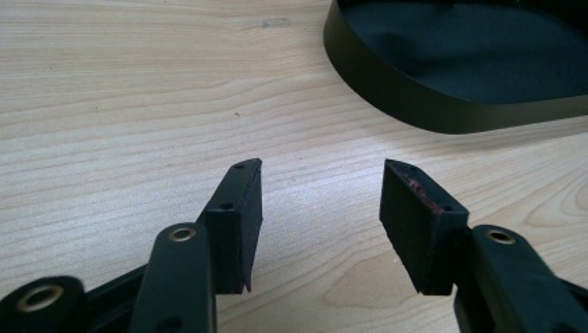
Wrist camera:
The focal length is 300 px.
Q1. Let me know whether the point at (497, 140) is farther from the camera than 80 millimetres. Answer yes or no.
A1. Yes

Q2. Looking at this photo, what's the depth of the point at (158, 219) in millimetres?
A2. 130 millimetres

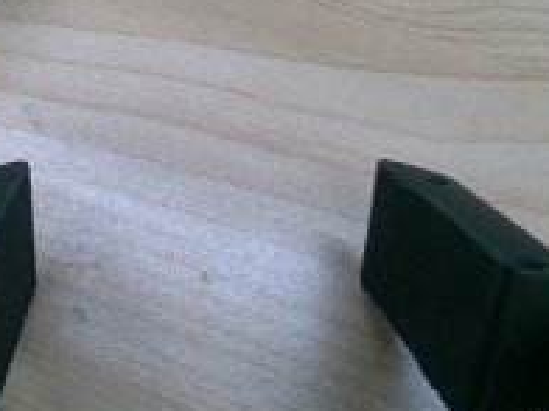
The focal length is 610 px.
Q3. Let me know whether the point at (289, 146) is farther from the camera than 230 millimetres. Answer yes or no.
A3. No

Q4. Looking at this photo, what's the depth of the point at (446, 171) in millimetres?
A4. 124 millimetres

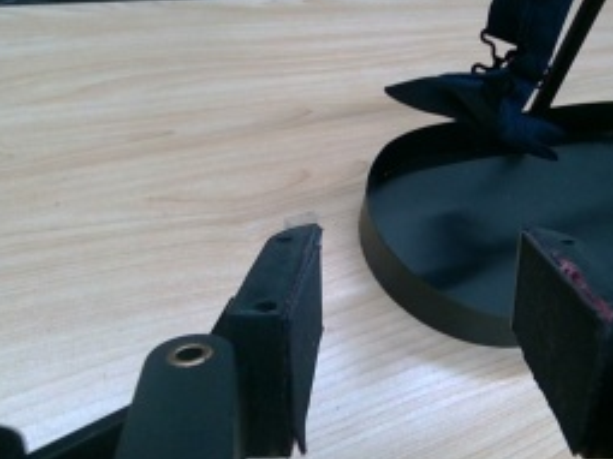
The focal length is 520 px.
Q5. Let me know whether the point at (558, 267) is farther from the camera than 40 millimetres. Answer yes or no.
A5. Yes

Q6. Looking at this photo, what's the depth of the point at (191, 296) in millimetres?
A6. 278 millimetres

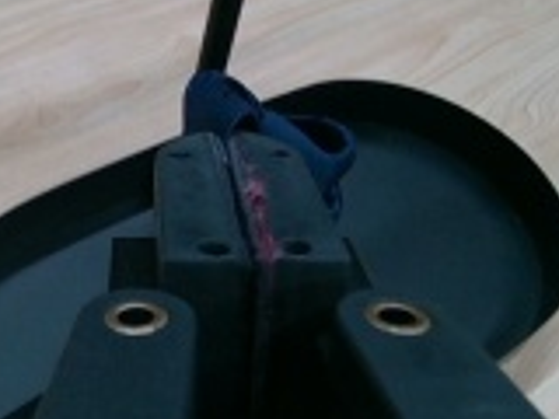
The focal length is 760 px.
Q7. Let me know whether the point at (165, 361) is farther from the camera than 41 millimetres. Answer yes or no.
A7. Yes

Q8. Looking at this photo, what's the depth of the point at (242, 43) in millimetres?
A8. 448 millimetres

